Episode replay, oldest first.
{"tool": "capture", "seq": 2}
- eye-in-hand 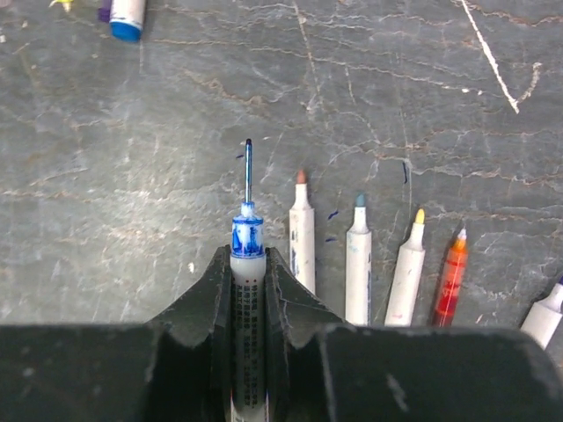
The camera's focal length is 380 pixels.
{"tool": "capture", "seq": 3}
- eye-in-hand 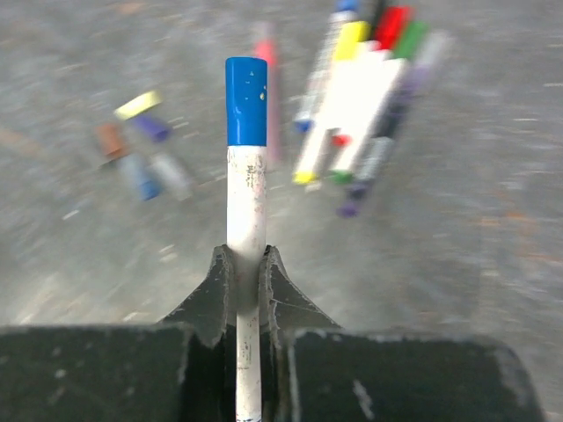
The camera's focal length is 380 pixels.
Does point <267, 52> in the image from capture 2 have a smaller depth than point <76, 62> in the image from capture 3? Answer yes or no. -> Yes
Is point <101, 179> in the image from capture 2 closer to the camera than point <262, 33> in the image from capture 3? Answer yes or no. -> Yes
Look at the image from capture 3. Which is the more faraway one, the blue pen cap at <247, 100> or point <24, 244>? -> Point <24, 244>
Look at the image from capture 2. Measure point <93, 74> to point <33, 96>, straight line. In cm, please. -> Around 3.8 centimeters
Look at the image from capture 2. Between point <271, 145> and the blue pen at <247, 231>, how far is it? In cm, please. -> Around 8.7 centimeters
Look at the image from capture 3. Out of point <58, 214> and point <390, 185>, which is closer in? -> Point <390, 185>
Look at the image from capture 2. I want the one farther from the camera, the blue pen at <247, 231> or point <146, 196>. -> Point <146, 196>
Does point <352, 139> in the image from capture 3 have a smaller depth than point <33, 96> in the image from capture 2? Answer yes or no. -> No
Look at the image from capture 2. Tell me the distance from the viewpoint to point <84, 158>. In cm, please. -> Around 20.5 centimeters
